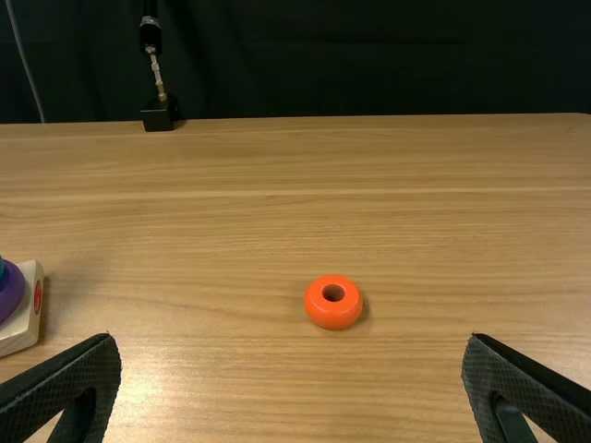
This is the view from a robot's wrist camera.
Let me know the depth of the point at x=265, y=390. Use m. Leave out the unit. 0.231
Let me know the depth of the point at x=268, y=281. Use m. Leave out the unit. 0.307
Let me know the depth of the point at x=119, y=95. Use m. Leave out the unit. 0.716
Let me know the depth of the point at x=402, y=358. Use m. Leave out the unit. 0.246
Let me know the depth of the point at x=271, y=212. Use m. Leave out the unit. 0.387
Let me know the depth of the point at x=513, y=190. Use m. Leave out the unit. 0.406
